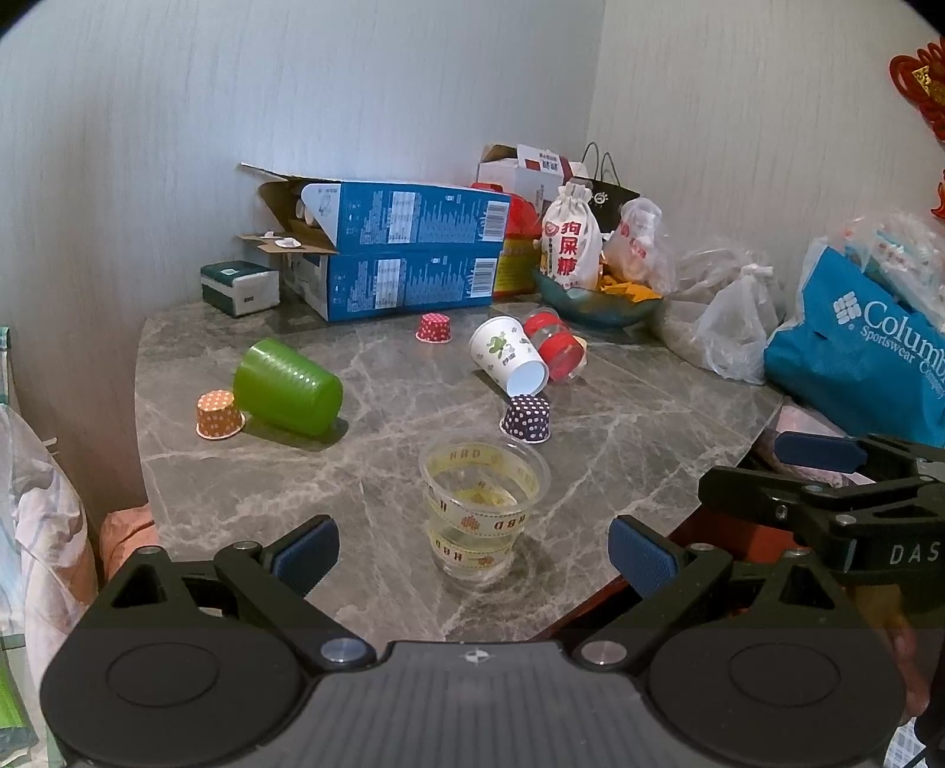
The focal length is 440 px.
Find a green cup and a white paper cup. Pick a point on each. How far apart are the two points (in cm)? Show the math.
Green cup: pixel (277, 385), depth ≈ 33.7 cm
White paper cup: pixel (500, 348), depth ≈ 45.9 cm
Difference across the image ≈ 19.5 cm
Depth difference = 45.9 - 33.7 = 12.2 cm
Distance = sqrt(difference across the image^2 + depth difference^2) = sqrt(19.5^2 + 12.2^2) = 23.0 cm
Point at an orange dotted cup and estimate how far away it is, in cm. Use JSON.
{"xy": [221, 419], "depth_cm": 34.0}
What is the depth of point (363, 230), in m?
0.544
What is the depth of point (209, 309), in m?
0.611
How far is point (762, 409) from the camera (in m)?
0.558
